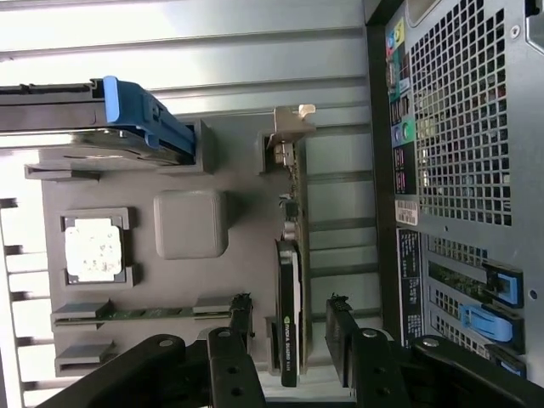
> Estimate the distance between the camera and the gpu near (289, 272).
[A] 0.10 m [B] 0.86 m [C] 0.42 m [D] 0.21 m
D
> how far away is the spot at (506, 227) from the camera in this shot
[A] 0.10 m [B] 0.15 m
B
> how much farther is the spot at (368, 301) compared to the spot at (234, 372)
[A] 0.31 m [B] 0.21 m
B
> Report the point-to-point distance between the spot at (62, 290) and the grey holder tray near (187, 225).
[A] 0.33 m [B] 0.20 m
B
